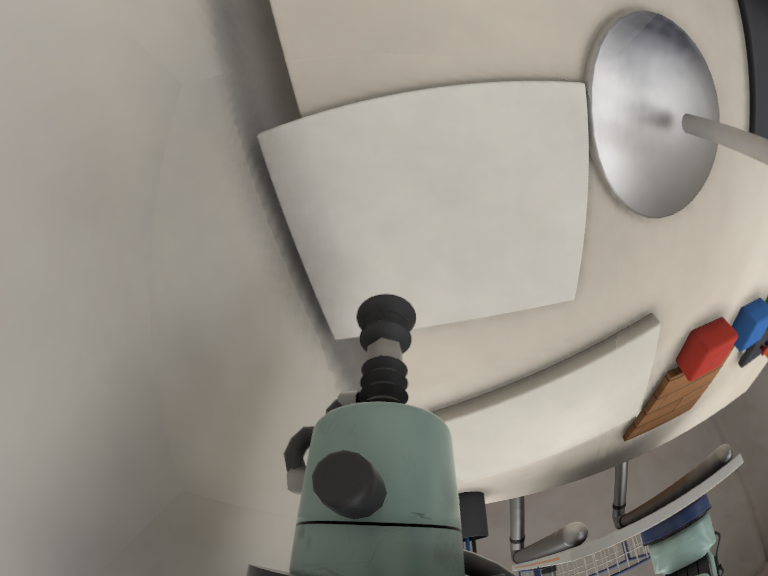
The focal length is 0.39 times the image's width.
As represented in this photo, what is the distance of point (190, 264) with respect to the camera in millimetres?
112

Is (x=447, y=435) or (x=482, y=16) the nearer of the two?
(x=447, y=435)

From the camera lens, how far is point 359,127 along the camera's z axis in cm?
16.1

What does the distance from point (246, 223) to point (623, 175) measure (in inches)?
10.42

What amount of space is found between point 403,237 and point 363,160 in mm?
59

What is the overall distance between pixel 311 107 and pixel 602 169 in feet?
0.674

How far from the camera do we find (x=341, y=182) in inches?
7.14

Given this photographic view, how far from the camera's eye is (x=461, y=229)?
19.8 centimetres

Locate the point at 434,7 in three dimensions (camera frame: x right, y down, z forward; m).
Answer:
(0.030, -0.168, 0.121)

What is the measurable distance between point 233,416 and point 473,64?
23.6 centimetres

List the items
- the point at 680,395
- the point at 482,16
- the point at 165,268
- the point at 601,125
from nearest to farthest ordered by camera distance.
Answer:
1. the point at 165,268
2. the point at 482,16
3. the point at 601,125
4. the point at 680,395

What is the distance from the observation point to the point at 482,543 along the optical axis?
7.336ft

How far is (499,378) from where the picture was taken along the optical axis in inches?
11.85

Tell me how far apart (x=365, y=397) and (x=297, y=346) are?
0.434 feet

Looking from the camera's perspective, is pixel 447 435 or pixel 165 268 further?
pixel 165 268

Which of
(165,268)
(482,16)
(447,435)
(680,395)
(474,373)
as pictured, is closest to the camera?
(447,435)

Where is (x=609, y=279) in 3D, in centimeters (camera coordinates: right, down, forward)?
(21.2, -0.8, 22.5)

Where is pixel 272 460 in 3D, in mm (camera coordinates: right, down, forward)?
(-63, 98, 141)

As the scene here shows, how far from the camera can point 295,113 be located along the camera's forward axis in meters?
0.264

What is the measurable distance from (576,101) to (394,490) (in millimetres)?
222

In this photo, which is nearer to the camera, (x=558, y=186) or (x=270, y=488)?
(x=270, y=488)

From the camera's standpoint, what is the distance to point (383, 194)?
0.609ft

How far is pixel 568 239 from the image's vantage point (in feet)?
0.647
